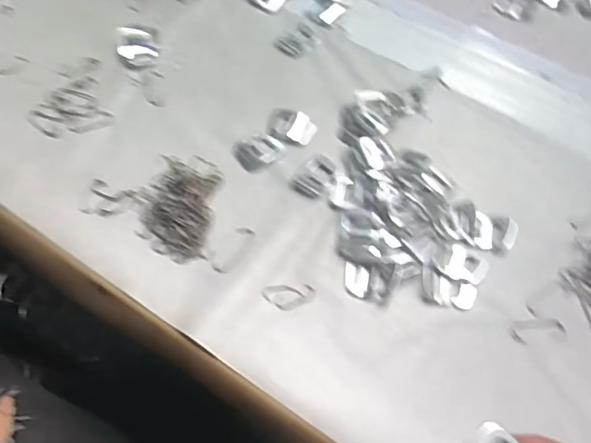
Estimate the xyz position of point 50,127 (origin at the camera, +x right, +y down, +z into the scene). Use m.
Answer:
(-0.247, -0.095, 0.514)

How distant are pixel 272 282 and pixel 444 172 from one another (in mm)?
205

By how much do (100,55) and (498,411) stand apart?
1.722 ft

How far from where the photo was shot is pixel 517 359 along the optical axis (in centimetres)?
41.2

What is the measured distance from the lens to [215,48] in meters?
0.571

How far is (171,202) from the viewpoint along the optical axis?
472mm

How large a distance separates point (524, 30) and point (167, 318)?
1.677 ft

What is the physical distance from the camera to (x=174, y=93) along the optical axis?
54.3 cm

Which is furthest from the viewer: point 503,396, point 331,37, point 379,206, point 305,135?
point 331,37

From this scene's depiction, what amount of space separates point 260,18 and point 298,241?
0.296m

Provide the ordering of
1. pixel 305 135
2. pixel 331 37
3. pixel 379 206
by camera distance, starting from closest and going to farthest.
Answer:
pixel 379 206 < pixel 305 135 < pixel 331 37

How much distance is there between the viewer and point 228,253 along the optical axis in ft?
1.477

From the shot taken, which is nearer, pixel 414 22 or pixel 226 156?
pixel 226 156

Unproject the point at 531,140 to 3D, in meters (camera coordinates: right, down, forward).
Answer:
(0.241, -0.082, 0.518)

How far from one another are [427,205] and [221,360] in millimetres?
230

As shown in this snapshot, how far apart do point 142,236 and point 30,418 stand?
0.846ft

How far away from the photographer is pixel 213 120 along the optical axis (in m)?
0.522

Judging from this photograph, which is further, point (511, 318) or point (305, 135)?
point (305, 135)

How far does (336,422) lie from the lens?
38.7cm

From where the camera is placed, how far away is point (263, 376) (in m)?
0.401

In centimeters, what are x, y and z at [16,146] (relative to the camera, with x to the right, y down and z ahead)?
(-27.6, -7.4, 50.2)

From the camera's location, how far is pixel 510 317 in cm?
42.6

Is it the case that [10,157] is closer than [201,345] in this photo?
No
